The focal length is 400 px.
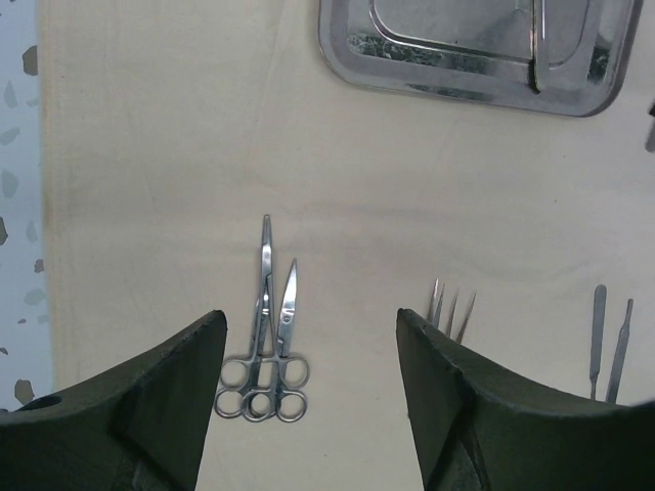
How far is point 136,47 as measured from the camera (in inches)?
9.81

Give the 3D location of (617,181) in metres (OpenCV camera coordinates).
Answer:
(0.246, -0.058, 0.342)

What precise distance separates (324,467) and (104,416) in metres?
0.33

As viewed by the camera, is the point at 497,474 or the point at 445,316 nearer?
the point at 497,474

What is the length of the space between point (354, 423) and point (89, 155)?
0.29 metres

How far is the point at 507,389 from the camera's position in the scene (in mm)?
76

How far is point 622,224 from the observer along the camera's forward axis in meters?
0.35

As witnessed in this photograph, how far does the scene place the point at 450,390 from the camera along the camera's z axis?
86 millimetres

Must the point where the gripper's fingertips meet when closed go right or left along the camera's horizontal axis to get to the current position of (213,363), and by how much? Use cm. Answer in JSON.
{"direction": "left", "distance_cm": 3.1}

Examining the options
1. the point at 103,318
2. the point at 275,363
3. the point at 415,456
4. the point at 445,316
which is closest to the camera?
the point at 103,318

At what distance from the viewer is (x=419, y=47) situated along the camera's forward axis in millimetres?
283

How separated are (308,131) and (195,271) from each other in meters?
0.13

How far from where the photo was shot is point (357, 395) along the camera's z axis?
1.104ft

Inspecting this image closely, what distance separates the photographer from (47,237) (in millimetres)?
264

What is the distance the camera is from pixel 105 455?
67 mm

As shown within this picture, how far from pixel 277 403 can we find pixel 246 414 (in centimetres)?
2.6

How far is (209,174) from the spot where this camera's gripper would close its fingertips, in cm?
16.6

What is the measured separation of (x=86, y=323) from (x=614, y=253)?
44.0cm

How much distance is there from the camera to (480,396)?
7.2cm

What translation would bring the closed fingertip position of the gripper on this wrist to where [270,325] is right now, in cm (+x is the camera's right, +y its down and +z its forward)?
(-4.1, 3.5, 15.9)

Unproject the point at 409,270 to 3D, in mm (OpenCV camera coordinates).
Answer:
(61, 17, 320)

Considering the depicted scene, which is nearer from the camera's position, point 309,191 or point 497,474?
point 497,474

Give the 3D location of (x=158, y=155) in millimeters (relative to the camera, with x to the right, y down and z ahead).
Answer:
(-118, -62, 265)

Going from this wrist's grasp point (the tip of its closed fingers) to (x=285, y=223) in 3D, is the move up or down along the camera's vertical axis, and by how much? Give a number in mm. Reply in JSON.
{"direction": "up", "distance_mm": 43}

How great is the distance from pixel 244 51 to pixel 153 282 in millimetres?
171

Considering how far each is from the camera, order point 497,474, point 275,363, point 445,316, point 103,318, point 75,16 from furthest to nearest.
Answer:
point 445,316
point 275,363
point 103,318
point 75,16
point 497,474

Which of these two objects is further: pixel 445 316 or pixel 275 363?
pixel 445 316
